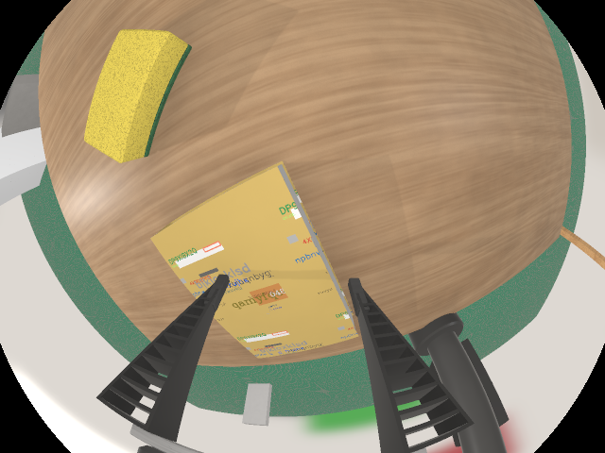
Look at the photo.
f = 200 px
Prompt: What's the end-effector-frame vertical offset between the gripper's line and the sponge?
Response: Up by 0.14 metres.

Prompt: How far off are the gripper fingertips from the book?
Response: Around 0.02 metres.

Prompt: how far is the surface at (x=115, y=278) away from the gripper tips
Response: Around 0.28 metres.

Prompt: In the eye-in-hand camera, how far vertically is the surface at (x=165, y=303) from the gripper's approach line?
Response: Down by 0.09 metres.

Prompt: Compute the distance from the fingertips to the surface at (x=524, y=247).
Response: Around 0.37 metres.

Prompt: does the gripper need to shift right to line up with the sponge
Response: Nope.

